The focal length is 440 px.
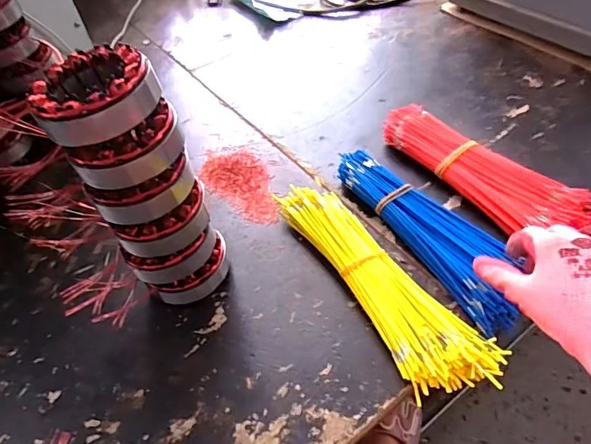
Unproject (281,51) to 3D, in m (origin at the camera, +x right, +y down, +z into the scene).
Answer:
(-0.024, -0.296, 0.761)

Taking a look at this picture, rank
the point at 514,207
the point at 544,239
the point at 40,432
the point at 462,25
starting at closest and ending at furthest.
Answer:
the point at 544,239 < the point at 40,432 < the point at 514,207 < the point at 462,25

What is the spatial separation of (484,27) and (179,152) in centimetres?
63.3

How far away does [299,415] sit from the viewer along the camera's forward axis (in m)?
0.367

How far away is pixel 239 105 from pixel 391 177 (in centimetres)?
27.2

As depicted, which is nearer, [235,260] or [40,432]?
[40,432]

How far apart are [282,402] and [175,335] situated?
128 mm

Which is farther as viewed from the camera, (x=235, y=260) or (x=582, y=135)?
(x=582, y=135)

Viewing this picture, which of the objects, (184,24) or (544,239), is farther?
(184,24)

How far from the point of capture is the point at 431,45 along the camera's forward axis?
0.728 meters

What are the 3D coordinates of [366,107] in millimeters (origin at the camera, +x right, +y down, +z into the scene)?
(102, -165, 633)

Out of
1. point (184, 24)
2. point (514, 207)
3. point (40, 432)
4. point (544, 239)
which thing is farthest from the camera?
point (184, 24)

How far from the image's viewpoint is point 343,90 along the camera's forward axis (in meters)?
0.660

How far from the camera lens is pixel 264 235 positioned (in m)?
0.500

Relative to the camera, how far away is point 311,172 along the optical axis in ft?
1.813

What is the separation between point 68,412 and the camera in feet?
1.278

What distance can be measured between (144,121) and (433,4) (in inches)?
27.16

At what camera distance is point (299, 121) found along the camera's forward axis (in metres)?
0.621

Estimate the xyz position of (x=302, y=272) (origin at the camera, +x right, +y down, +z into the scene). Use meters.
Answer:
(0.008, 0.053, 0.462)

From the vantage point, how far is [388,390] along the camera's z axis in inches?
14.72

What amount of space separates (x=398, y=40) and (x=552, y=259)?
0.532 meters

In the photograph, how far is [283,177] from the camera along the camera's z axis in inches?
21.82

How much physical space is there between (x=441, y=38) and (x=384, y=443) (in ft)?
2.125
